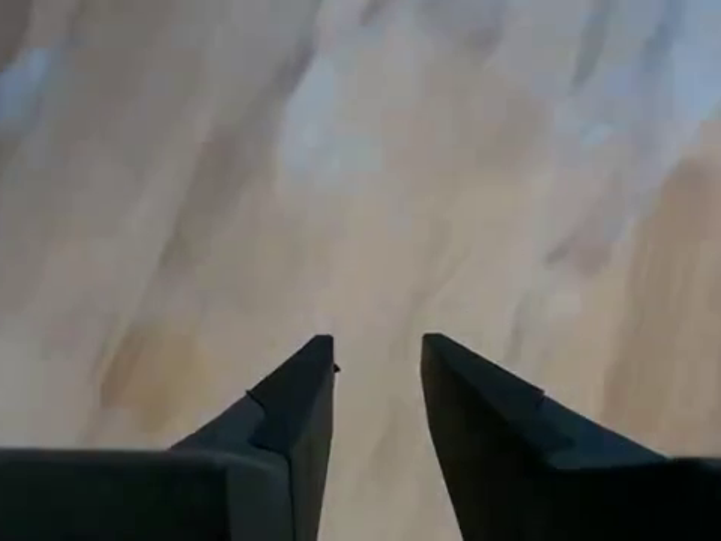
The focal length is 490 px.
Operator: What's the depth to the spot at (x=253, y=256)? (Unit: centimeters) Return JSON.
Robot: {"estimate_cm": 22.7}
Operator: How much extra depth does the spot at (x=99, y=433) have over the spot at (x=469, y=383)? (Unit: centimeters) Return JSON.
Robot: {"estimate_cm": 12.6}
Operator: Distance, the spot at (x=469, y=383) to the spot at (x=401, y=398)? (Unit: centimeters) Return JSON.
Robot: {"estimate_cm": 14.2}
Operator: At what distance from the camera does the spot at (x=681, y=200) appear? (Unit: centimeters) Return JSON.
Robot: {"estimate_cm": 24.4}
